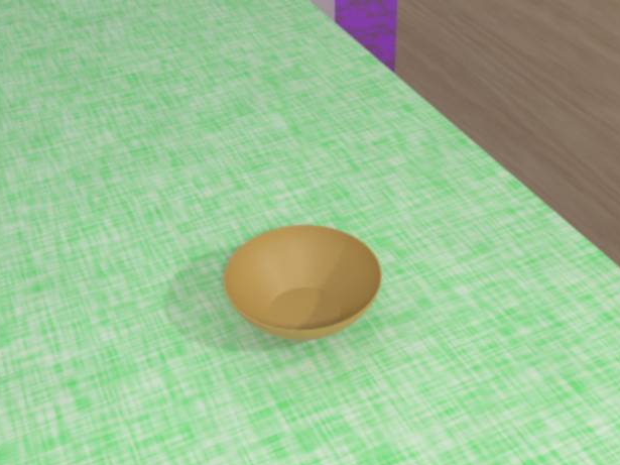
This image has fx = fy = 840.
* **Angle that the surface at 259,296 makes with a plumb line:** 46°
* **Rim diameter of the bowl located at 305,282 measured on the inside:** 10.5 cm
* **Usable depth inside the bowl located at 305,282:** 3.6 cm
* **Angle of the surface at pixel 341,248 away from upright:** 32°
